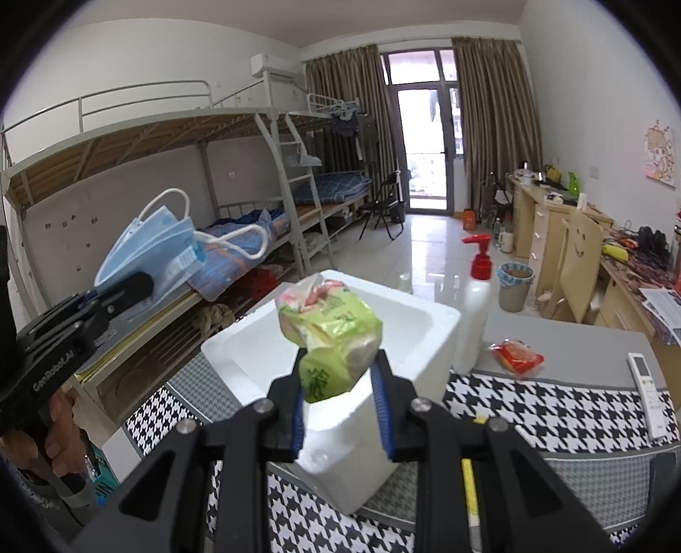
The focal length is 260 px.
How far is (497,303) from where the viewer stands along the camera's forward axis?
1635 millimetres

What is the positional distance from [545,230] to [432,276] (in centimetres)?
102.9

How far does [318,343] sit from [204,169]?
2799mm

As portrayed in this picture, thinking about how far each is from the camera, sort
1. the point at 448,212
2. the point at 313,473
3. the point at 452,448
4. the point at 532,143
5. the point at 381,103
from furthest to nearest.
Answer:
1. the point at 448,212
2. the point at 381,103
3. the point at 532,143
4. the point at 313,473
5. the point at 452,448

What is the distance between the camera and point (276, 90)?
2.772 metres

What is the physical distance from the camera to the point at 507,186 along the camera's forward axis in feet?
8.532

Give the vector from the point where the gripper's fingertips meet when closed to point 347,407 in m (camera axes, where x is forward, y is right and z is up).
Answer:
(0.020, 0.003, -0.036)

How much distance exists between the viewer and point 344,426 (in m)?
0.138

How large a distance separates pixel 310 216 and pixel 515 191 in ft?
7.103

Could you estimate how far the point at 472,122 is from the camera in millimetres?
2590

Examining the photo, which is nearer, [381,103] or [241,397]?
[241,397]

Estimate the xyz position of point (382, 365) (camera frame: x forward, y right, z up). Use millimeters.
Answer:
(103, 17, -31)

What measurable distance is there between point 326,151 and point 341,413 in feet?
13.862

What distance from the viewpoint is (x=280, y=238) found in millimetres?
1991

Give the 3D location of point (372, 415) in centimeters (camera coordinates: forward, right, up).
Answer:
(14.6, 1.9, -7.7)

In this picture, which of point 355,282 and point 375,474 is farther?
point 355,282

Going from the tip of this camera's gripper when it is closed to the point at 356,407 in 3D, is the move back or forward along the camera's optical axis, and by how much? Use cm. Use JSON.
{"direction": "forward", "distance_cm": 1.9}

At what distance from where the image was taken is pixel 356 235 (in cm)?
318.4

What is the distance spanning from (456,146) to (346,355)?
391.1cm

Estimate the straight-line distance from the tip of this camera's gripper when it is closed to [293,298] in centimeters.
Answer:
4.3

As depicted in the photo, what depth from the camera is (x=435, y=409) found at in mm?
76

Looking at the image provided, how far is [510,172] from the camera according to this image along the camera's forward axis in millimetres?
2689

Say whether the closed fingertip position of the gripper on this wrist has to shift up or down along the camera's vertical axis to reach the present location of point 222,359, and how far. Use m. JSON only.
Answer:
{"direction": "down", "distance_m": 0.023}

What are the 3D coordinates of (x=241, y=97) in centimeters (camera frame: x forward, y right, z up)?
(232.3, -119.4, 230.6)

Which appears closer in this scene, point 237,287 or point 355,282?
point 355,282

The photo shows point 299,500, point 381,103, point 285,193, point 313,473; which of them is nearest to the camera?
point 313,473

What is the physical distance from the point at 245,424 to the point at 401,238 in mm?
3024
